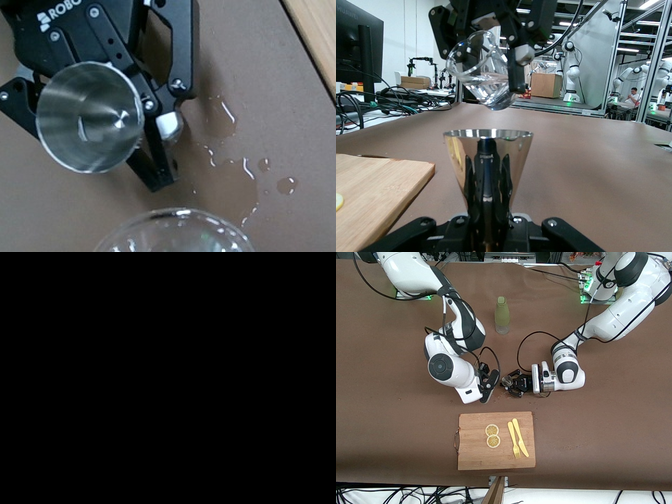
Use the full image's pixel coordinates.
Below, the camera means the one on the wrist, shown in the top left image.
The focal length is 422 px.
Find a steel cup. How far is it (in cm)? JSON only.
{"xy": [89, 115], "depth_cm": 17.7}
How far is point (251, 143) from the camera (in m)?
0.300
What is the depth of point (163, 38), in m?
0.316
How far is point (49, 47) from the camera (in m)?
0.197
